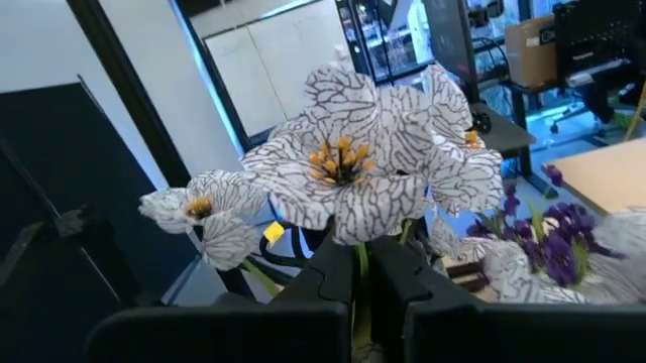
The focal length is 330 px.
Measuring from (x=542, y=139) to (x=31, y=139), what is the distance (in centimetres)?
399.3

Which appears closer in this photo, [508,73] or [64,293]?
[64,293]

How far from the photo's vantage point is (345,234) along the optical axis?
81 mm

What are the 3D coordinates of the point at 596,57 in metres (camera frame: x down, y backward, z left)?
(-0.759, -1.955, -1.610)

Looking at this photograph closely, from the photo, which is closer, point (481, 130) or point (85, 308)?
point (481, 130)

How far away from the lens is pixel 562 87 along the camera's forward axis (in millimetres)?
2011

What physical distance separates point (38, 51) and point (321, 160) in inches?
120.23

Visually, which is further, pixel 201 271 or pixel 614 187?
pixel 201 271

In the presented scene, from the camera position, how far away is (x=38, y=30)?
7.374 ft

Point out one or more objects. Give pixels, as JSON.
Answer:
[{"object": "blooms", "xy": [348, 170]}]

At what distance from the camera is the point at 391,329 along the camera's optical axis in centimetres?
7.1

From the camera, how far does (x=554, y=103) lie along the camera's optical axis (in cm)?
341.3

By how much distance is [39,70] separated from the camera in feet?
7.277

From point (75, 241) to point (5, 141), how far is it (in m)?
1.741

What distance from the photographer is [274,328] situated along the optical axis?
0.115ft

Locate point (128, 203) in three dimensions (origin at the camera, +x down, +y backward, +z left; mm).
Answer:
(146, -2487, 1519)

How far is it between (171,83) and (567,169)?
301.3 centimetres

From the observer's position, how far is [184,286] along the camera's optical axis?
2.912 metres
